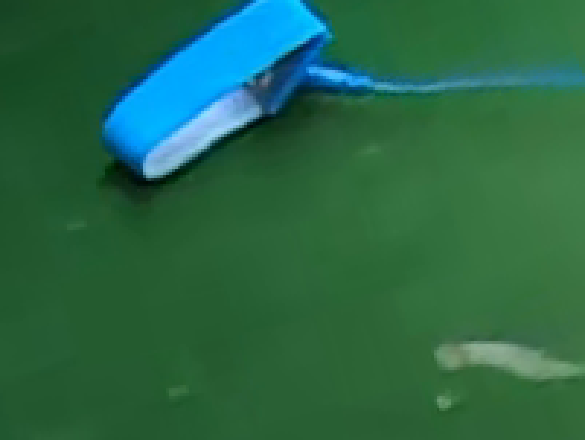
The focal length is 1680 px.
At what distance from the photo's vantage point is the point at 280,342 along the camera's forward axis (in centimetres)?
44.8

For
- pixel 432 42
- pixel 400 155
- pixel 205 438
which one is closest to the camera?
pixel 205 438

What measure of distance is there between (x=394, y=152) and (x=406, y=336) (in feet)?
0.25

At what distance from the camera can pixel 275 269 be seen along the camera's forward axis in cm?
46.9

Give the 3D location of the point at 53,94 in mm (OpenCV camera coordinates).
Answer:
(-75, -40, 528)

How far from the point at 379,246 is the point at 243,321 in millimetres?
51

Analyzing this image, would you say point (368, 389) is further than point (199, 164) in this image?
No

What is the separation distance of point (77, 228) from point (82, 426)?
75mm

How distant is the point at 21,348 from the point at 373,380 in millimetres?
92

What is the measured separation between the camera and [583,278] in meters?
0.48

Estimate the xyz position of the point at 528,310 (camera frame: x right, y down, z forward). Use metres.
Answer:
(0.063, 0.024, 0.468)

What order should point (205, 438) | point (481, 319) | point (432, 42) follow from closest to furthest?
point (205, 438)
point (481, 319)
point (432, 42)

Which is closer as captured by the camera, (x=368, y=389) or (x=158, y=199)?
(x=368, y=389)

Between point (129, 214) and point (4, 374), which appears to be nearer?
point (4, 374)

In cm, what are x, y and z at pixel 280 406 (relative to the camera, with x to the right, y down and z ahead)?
(-0.3, 4.7, 43.1)

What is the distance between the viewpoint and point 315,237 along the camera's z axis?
1.574 feet

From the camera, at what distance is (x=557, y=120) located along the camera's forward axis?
53.6 centimetres

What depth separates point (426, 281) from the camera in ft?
1.54

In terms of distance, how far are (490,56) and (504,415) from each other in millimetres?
272

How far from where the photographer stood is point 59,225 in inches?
18.89

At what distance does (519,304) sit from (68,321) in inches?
4.83

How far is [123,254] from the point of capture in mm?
471

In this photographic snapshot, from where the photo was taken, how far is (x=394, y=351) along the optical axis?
1.470 feet
